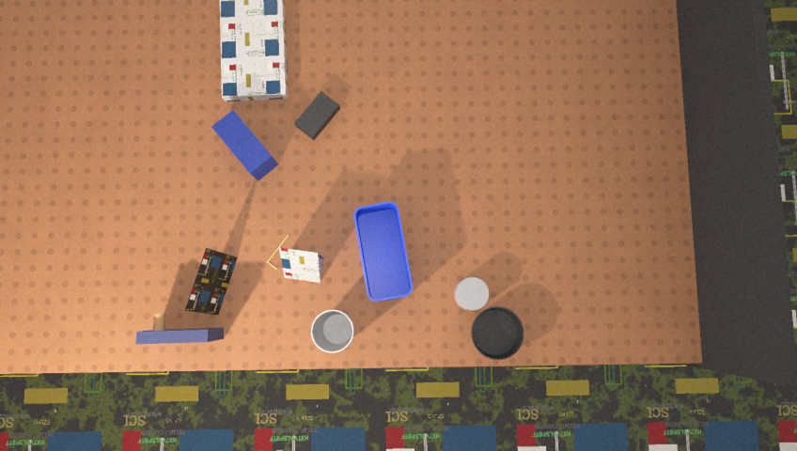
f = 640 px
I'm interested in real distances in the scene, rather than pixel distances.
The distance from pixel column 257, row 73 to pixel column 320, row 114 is 0.147 meters.
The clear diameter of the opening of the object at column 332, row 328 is 0.069 meters.
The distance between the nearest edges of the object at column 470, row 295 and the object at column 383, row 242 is 0.082 meters.
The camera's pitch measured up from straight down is 7°.
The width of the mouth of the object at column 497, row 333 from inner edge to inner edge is 0.092 meters.
